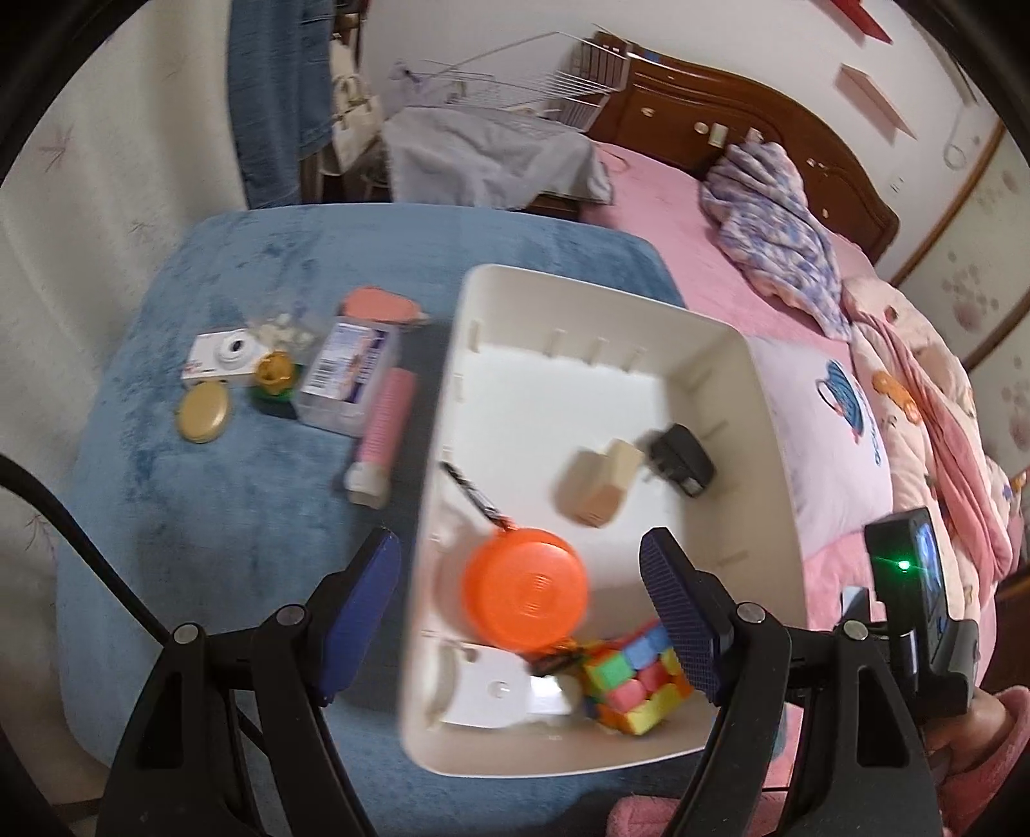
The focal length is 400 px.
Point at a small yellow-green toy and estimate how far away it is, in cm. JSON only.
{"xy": [277, 377], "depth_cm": 24.9}
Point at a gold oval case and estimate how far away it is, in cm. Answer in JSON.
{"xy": [203, 415], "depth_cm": 24.5}
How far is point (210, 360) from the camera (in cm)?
26.3
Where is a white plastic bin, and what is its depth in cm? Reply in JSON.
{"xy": [760, 412], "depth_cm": 27.6}
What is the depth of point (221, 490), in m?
0.236
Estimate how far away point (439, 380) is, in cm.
32.1
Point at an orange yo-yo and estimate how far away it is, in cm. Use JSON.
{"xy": [525, 595], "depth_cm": 21.1}
